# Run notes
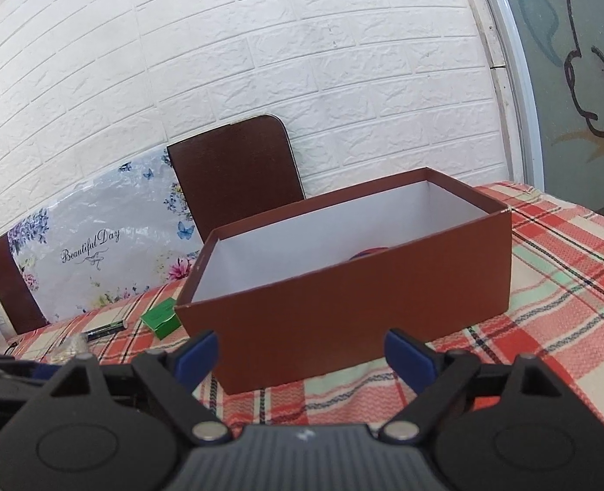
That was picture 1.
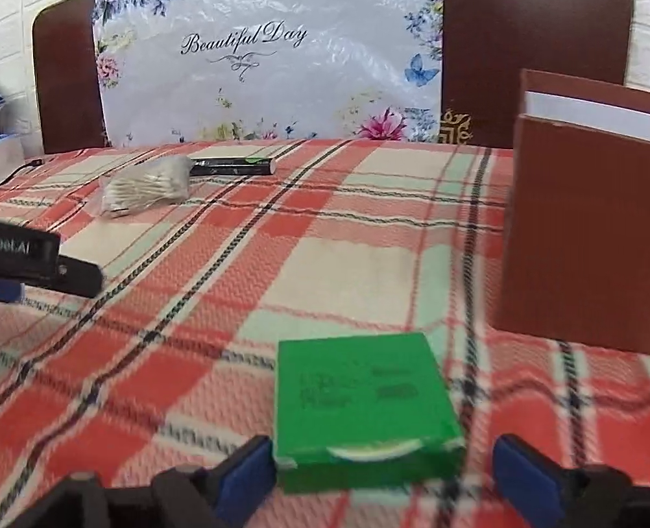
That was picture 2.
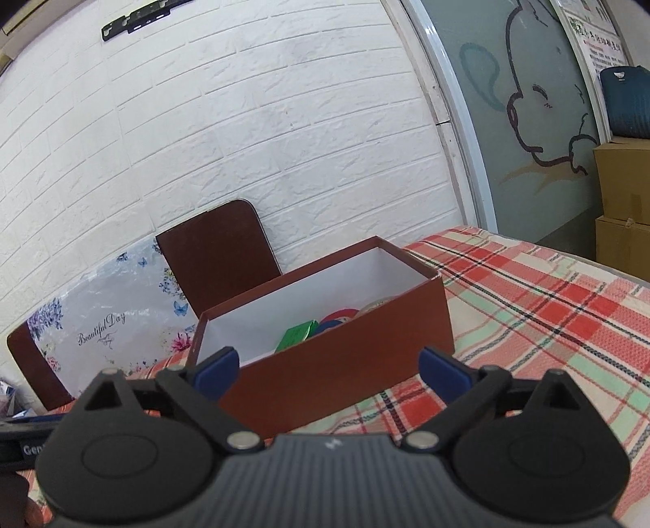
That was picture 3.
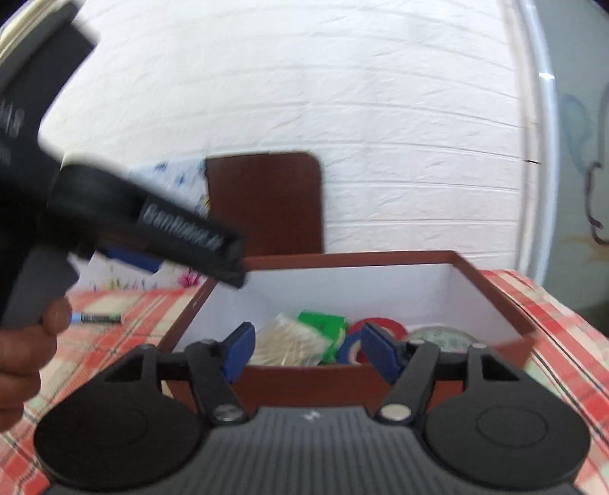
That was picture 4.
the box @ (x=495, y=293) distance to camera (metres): 0.206
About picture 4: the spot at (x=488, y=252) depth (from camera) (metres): 0.513
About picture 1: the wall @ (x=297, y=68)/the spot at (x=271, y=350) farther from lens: wall @ (x=297, y=68)
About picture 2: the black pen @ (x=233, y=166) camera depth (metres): 0.410
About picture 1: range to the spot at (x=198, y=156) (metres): 0.506
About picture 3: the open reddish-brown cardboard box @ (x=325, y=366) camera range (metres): 0.258
